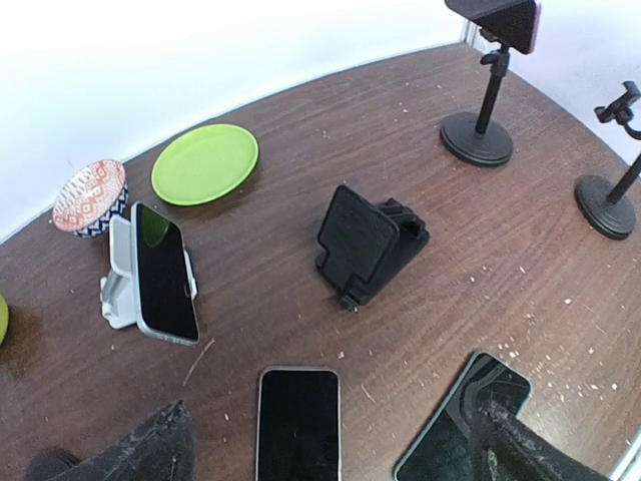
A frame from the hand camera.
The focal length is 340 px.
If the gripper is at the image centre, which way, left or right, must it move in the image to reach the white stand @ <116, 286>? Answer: left
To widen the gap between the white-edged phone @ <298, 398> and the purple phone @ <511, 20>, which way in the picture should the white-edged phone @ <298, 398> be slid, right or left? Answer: left
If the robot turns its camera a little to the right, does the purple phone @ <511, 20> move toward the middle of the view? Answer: yes
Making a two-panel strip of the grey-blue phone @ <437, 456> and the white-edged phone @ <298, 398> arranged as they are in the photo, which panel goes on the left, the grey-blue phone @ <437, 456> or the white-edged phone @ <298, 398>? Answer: the white-edged phone
